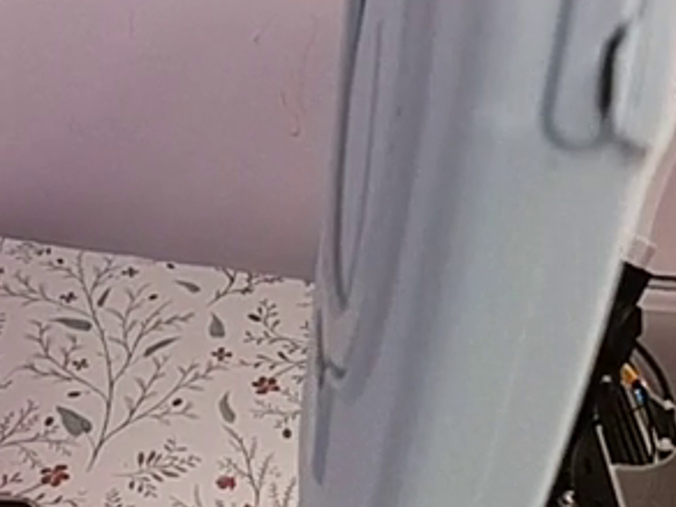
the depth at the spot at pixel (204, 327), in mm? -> 597
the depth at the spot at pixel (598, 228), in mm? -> 41
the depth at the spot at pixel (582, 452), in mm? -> 487
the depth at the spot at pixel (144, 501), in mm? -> 440
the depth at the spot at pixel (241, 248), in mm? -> 725
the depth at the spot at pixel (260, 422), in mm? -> 512
